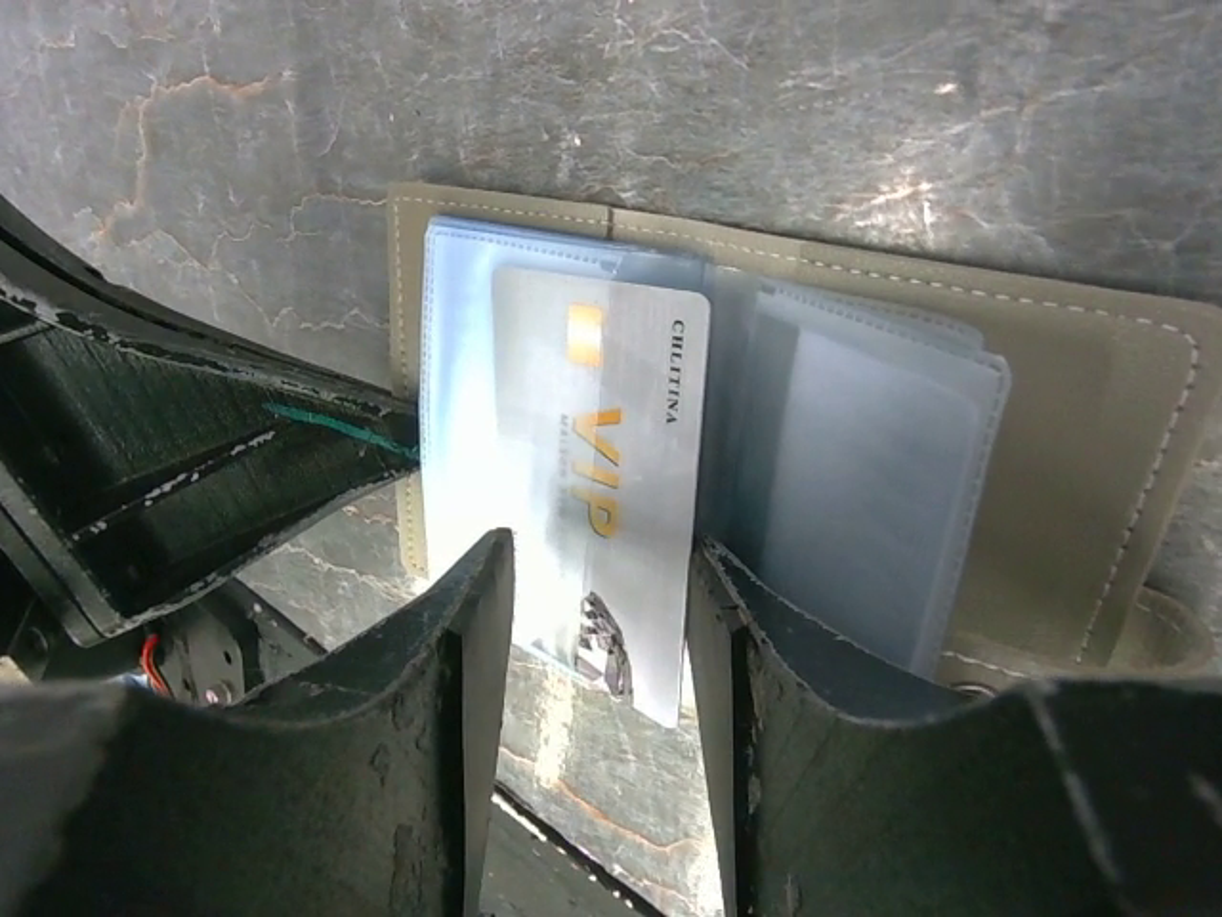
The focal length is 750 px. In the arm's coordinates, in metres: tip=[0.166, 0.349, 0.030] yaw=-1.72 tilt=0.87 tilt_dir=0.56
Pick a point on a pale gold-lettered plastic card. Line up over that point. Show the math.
Pale gold-lettered plastic card: at (611, 440)
Where the gripper would land: (604, 545)
Error right in the picture: about 0.003 m
Error up in the picture: about 0.023 m
Picture right, in the arm's axes = (cos(yaw), sin(yaw)) = (cos(-1.72), sin(-1.72)) = (-0.149, -0.989)
Picture up, in the arm's axes = (-sin(yaw), cos(yaw)) = (0.989, -0.149)
Move = error right * picture right + error up * picture up = 0.003 * (-0.149, -0.989) + 0.023 * (0.989, -0.149) = (0.022, -0.006) m
New position = tip + move = (0.166, 0.349) + (0.022, -0.006) = (0.188, 0.343) m
Length of the move = sqrt(0.022^2 + (-0.006)^2) = 0.023 m
Already lined up (within 0.02 m)? 0.023 >= 0.02, so no
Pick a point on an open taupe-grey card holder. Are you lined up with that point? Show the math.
Open taupe-grey card holder: at (1089, 478)
Where the gripper would land: (604, 545)
Error right in the picture: about 0.079 m
Error up in the picture: about 0.024 m
Picture right, in the arm's axes = (cos(yaw), sin(yaw)) = (cos(-1.72), sin(-1.72)) = (-0.149, -0.989)
Picture up, in the arm's axes = (-sin(yaw), cos(yaw)) = (0.989, -0.149)
Move = error right * picture right + error up * picture up = 0.079 * (-0.149, -0.989) + 0.024 * (0.989, -0.149) = (0.012, -0.082) m
New position = tip + move = (0.166, 0.349) + (0.012, -0.082) = (0.178, 0.267) m
Length of the move = sqrt(0.012^2 + (-0.082)^2) = 0.083 m
Lined up (within 0.02 m)? 0.083 >= 0.02, so no
